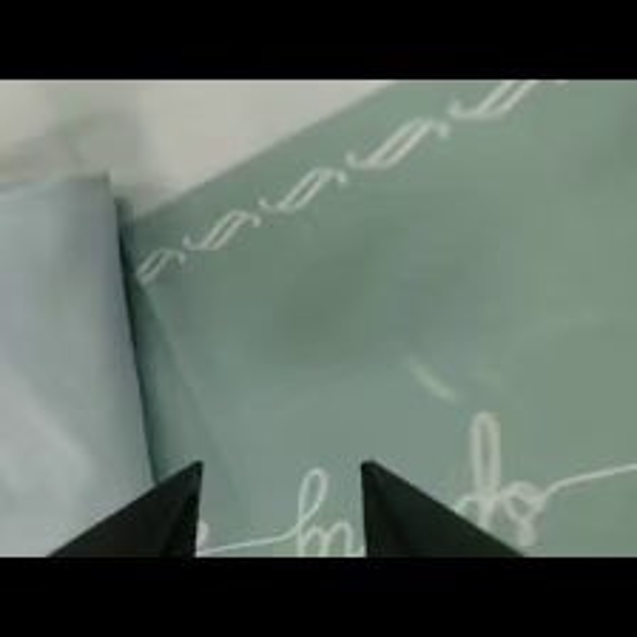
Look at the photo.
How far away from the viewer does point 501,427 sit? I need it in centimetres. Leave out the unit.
21.4
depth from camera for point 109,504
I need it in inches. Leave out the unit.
11.3
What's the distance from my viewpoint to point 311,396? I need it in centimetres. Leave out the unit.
24.2
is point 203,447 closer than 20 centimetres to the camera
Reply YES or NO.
NO
